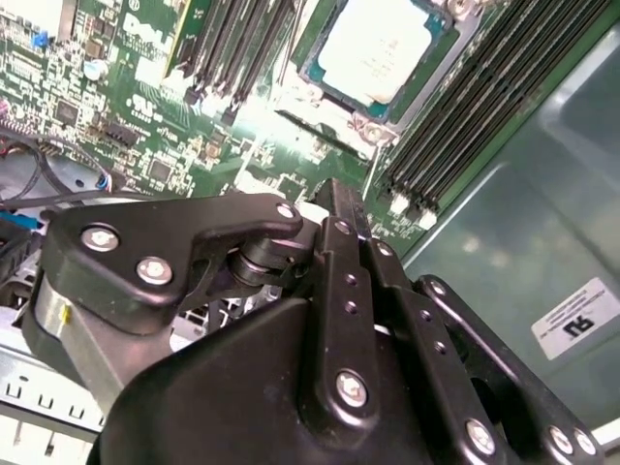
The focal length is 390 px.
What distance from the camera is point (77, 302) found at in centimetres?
6.9

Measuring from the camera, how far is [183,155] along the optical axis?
0.227m

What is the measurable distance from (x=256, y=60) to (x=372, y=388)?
174 mm

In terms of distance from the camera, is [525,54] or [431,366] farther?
[525,54]

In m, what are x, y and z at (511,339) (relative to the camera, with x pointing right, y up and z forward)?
(0.081, -0.044, 0.152)

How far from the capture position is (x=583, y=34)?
178 mm

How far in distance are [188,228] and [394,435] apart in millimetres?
59

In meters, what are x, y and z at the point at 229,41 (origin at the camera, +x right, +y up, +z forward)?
(-0.039, 0.093, 0.187)

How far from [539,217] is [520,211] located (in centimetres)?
1.3

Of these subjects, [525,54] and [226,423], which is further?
[525,54]

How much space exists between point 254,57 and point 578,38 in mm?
155

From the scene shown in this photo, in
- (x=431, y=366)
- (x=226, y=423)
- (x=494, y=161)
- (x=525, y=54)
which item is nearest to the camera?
(x=226, y=423)

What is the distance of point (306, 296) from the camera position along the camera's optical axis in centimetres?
9.8

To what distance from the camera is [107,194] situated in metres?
0.232

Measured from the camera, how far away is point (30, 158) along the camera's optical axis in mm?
236

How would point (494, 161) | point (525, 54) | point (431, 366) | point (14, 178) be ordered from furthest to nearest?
point (14, 178)
point (494, 161)
point (525, 54)
point (431, 366)

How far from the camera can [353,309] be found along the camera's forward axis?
0.277 ft

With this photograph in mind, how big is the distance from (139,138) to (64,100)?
4.3 centimetres

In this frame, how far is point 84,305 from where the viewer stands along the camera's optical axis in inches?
2.69

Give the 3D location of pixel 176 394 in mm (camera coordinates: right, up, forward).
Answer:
(-19, -24, 56)

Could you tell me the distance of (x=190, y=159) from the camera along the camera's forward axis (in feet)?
0.749

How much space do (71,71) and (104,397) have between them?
0.201 metres
